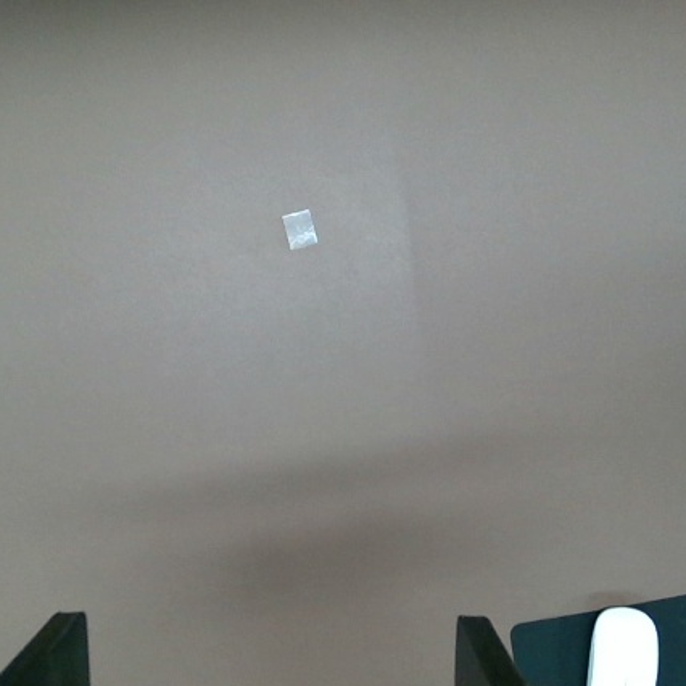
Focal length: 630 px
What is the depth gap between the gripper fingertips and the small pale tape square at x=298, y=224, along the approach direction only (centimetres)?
It's 38.3 cm.
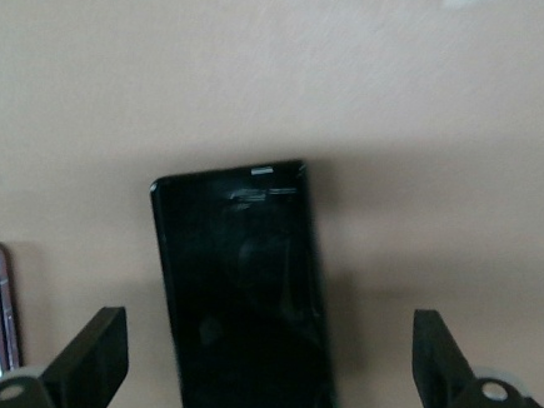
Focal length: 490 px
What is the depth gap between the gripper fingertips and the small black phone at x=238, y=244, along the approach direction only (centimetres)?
It's 4.3 cm.
